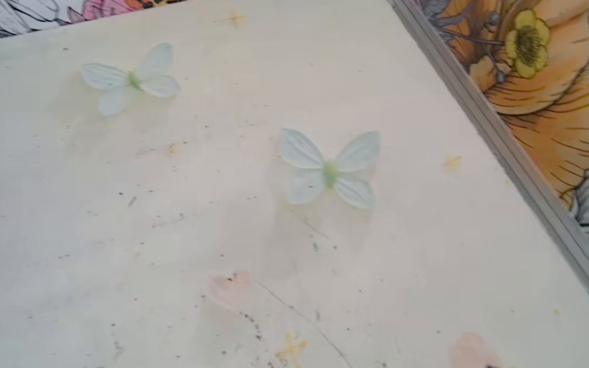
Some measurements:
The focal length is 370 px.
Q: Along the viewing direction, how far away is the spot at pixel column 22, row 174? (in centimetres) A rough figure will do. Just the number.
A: 35
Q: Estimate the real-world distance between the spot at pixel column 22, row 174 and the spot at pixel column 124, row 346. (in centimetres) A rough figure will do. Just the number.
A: 19
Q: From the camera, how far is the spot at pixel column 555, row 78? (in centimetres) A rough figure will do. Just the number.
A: 37
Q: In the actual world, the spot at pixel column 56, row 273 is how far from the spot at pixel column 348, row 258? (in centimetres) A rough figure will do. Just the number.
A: 25
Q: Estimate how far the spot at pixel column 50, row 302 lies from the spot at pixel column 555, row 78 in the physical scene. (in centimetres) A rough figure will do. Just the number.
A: 50
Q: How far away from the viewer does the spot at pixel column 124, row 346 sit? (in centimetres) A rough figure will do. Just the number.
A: 29
